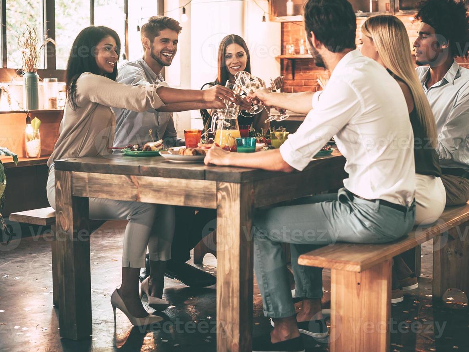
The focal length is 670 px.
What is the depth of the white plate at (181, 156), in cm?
259.8
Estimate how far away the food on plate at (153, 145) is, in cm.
289.5
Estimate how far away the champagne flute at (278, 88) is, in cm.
335.4
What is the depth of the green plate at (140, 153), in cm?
284.0
